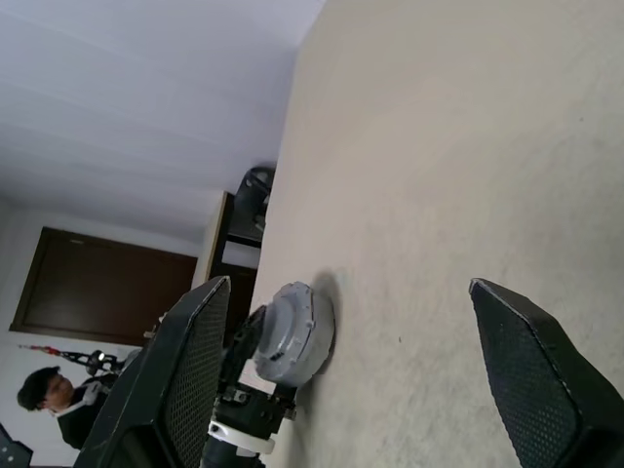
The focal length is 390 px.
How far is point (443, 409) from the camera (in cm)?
18.6
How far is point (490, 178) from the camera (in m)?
0.191
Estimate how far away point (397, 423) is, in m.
0.216
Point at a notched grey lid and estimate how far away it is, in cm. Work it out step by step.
Position in the image: (291, 331)
Opposite edges: (284, 383), (308, 285)
Span in the image = √((308 - 284)² + (383 - 285)²) = 101 px
Real span ≈ 8.1 cm
Distance = focal length · real span / span in the image = 390 · 8.1 / 101 = 31.3 cm
